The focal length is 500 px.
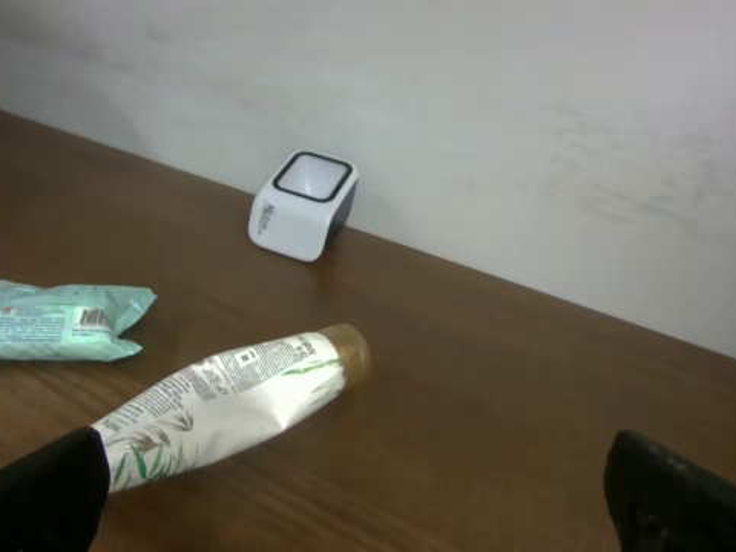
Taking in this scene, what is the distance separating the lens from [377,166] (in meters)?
0.63

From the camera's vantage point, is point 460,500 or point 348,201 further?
point 348,201

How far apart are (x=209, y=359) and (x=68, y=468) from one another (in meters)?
0.24

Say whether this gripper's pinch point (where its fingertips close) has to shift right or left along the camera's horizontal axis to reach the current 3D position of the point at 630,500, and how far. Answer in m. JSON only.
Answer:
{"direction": "right", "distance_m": 0.050}

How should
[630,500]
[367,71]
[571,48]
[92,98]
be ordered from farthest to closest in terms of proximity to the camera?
[92,98], [367,71], [571,48], [630,500]

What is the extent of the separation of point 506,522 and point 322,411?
0.14m

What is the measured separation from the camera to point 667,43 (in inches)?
19.15

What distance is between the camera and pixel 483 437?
369 mm

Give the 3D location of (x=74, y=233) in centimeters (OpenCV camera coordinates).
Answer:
(-30.0, -4.3, 49.4)

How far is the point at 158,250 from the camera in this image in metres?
0.50

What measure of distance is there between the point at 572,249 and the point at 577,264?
0.066 feet

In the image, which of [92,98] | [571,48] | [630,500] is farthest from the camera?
[92,98]

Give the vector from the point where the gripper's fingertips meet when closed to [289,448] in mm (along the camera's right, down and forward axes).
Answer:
(-47, 76, 223)

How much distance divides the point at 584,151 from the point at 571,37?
0.12 meters

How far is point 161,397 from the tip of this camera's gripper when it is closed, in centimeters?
21.4

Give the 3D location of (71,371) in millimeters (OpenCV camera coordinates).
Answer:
(-203, 66, 332)

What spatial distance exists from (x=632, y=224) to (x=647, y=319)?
12.0 cm

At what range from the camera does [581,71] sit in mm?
517

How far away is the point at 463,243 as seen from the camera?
2.073 feet

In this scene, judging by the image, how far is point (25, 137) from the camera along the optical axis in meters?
0.70

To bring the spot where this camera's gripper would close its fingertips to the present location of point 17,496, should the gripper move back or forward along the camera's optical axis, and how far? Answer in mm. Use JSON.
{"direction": "back", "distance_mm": 26}

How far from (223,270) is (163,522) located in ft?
0.91

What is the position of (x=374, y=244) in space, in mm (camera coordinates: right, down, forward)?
(8, -40, 637)

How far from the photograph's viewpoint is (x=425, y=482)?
32.0 centimetres

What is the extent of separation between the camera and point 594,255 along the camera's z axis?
1.928 ft

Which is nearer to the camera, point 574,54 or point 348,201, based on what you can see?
point 574,54

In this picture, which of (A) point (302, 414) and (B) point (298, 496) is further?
(A) point (302, 414)
